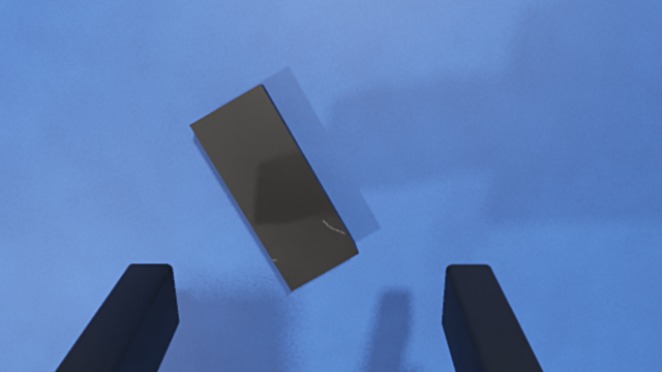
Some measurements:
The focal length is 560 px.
Q1. What's the depth of the block at (x=275, y=187) in this frame in cm?
A1. 17.1 cm.

Q2. Going by depth from the camera, is the spot at pixel (x=272, y=161) the nearer one relative to the spot at pixel (x=651, y=261)? Write 1 for yes and 0 for no.
A2. 1

Q3. The spot at pixel (x=306, y=99): less than 10 cm from camera? Write 1 for yes and 0 for no.
A3. 0

Q4. Judging from the image, how far is the block at (x=275, y=187) from the spot at pixel (x=344, y=229) in cm?
A4. 2.5 cm.

Q5. how far away is the spot at pixel (x=365, y=174) from the spot at pixel (x=306, y=99)
Answer in cm.
A5. 3.1 cm.

Q6. Say the depth of the spot at pixel (x=344, y=229). Answer in cm.
A6. 17.4 cm.

